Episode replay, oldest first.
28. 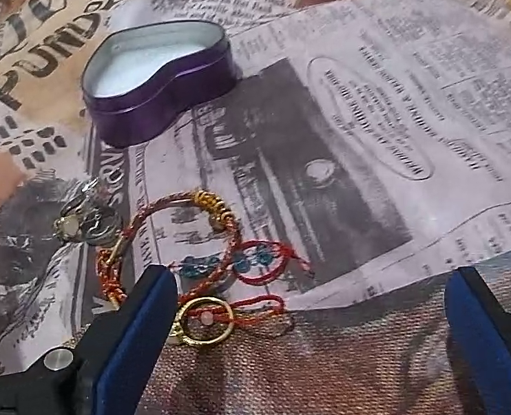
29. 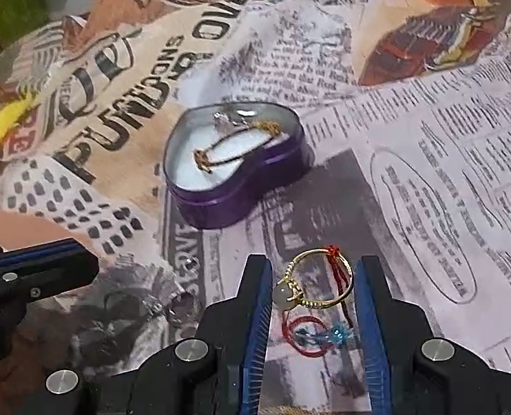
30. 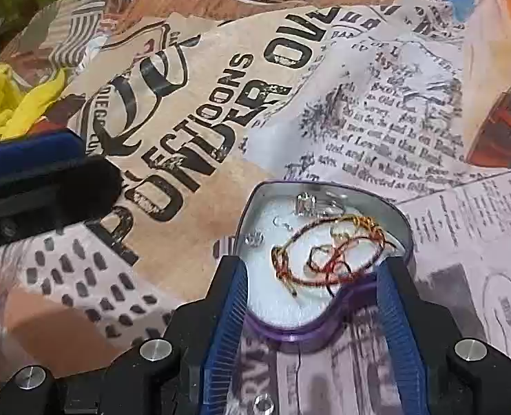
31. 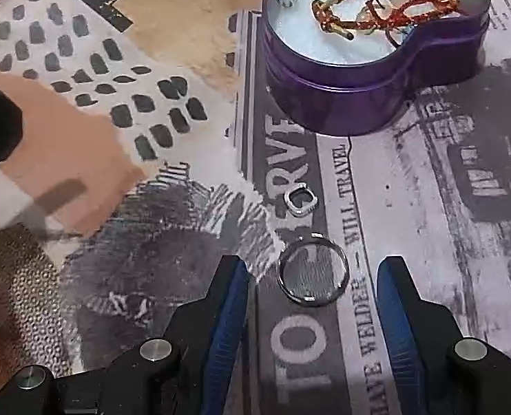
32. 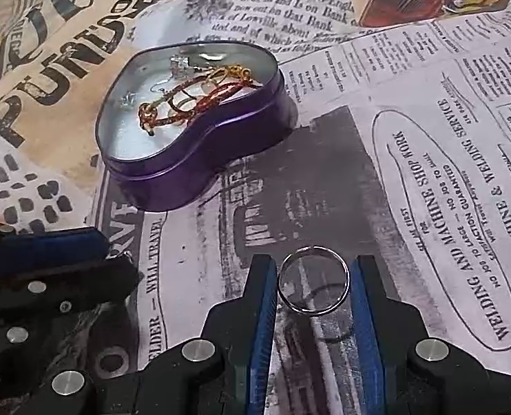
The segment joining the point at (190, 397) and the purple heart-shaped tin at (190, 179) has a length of 13.7 cm.
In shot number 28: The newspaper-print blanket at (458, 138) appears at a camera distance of 19.7 cm.
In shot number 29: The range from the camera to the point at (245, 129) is 31.5 cm.
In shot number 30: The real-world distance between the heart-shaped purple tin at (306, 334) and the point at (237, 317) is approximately 10.5 cm.
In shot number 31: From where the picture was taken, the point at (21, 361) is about 10.5 cm away.
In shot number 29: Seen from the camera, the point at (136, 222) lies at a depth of 28.9 cm.
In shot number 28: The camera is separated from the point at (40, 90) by 27.8 cm.
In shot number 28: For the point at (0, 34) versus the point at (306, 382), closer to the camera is the point at (306, 382).
